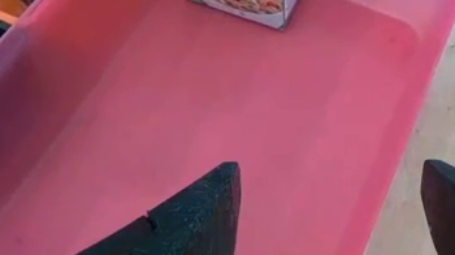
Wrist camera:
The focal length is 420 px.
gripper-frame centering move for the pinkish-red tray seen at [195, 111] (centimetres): 6.6 left, then 3.4 down
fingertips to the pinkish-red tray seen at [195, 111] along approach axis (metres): 0.133
